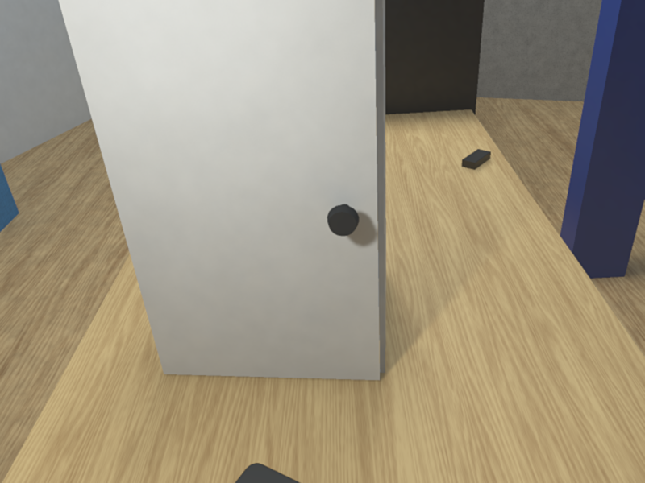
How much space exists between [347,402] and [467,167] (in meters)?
0.618

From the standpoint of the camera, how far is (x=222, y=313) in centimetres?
58.0

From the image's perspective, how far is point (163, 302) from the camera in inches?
22.82

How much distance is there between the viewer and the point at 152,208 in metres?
0.522

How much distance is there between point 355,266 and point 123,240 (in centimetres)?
209.0

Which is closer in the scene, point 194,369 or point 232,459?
point 232,459

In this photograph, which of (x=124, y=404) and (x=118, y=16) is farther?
(x=124, y=404)

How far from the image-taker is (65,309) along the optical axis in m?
2.019

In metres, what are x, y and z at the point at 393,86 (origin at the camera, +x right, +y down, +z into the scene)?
(0.165, -0.363, 1.322)

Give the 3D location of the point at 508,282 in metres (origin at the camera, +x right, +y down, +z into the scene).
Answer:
(0.246, 0.054, 0.747)

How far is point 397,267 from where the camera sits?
793 millimetres

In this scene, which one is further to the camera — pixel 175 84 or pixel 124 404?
pixel 124 404

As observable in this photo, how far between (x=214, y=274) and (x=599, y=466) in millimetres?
395

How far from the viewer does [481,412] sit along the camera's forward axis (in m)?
0.563

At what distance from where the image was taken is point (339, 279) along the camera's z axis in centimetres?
54.3

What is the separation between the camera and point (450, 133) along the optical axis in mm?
1225

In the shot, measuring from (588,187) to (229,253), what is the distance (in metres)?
1.578
